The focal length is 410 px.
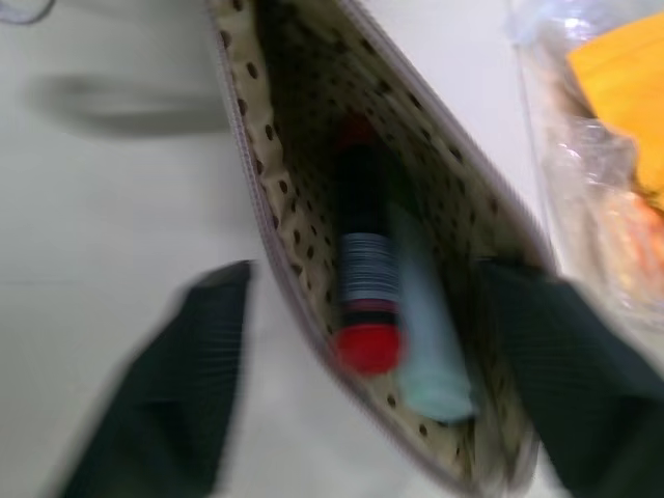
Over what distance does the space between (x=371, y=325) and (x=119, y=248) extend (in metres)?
0.093

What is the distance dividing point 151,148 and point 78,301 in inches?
2.35

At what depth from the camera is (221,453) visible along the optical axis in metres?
0.074

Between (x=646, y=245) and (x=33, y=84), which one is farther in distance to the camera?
(x=646, y=245)

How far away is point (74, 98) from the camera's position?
14.1cm

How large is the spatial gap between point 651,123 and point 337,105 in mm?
281

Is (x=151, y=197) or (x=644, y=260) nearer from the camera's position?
(x=151, y=197)

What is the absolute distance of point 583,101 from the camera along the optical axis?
30.5 centimetres

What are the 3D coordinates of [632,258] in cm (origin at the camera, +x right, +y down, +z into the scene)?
(21.7, 0.7, 28.7)

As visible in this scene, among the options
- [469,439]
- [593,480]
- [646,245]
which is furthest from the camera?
[646,245]

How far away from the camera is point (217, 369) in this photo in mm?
73

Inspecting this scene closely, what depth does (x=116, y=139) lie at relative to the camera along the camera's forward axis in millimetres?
146

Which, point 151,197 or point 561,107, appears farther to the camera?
point 561,107

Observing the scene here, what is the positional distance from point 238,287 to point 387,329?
4.0 cm

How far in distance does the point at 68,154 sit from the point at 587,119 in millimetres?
329

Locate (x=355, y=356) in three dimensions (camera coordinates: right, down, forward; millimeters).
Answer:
(7, 28, 105)

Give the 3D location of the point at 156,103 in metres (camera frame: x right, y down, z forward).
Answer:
(-0.065, -0.055, 0.154)

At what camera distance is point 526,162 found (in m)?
0.298

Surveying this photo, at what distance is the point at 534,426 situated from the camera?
3.01 inches

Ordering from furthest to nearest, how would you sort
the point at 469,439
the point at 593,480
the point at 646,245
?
the point at 646,245, the point at 469,439, the point at 593,480

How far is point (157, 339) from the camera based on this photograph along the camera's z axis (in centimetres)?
7.0

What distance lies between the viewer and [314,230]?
0.456 ft
